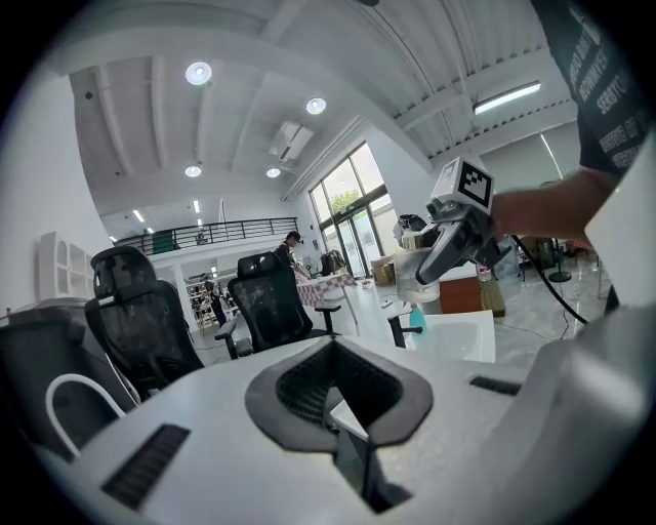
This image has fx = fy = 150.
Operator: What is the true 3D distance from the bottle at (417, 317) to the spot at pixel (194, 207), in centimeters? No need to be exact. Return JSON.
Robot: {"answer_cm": 780}
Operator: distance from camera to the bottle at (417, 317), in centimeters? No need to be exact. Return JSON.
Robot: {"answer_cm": 67}
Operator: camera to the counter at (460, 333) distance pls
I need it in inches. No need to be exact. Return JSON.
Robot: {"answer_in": 21}
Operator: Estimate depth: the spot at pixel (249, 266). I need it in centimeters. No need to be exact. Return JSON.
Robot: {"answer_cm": 112}
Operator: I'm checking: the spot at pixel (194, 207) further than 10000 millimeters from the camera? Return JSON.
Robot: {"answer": false}
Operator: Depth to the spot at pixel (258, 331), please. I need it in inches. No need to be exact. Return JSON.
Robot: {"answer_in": 39}
